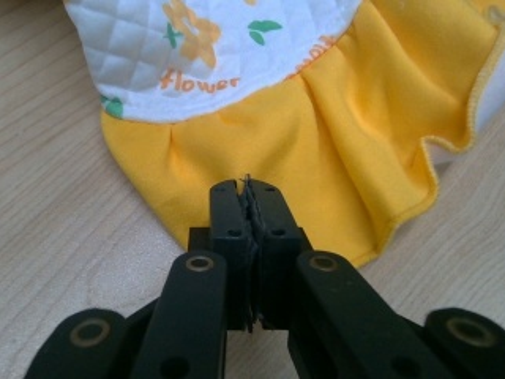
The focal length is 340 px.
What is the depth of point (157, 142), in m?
0.12
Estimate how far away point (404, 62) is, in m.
0.12
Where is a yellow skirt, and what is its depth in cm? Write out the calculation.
Location: (325, 135)
Endpoints: (311, 63), (387, 241)
Span in pixels = √((387 - 311)² + (241 - 63)²) = 194 px
Physical span ≈ 7.2 cm
Depth = focal length × physical span / span in pixels = 340 × 7.2 / 194 = 12.6 cm
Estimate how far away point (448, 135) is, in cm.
11.9
